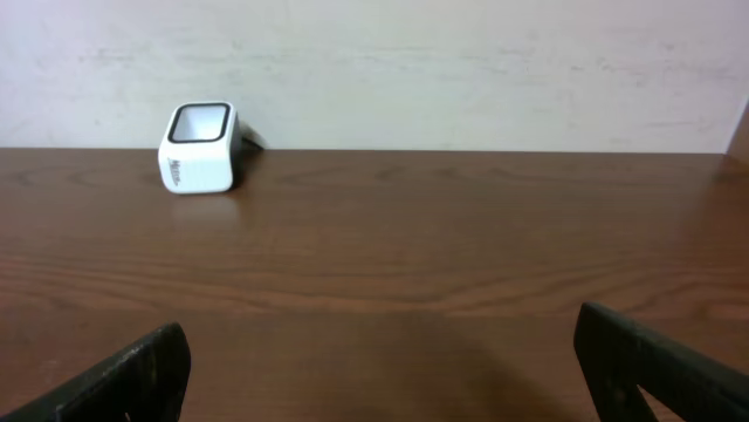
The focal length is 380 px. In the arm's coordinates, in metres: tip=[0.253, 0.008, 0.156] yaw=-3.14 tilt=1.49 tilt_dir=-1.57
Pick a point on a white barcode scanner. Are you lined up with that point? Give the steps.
White barcode scanner: pixel (201, 142)
Going straight down, the gripper lands: below the image
Gap right in the image ~ -0.210 m
Gap up in the image ~ 0.378 m
Image right, in the arm's axes = (cos(yaw), sin(yaw)) = (cos(-3.14), sin(-3.14)) = (-1.000, -0.002)
Image up, in the arm's axes = (-sin(yaw), cos(yaw)) = (0.002, -1.000)
Move = gap right * image right + gap up * image up = -0.210 * (-1.000, -0.002) + 0.378 * (0.002, -1.000) = (0.211, -0.378) m
Target = tip + move = (0.253, 0.008) + (0.211, -0.378) = (0.464, -0.370) m
Length of the move = sqrt(0.211**2 + (-0.378)**2) = 0.433 m
Lined up (within 0.02 m)? 0.433 >= 0.02, so no
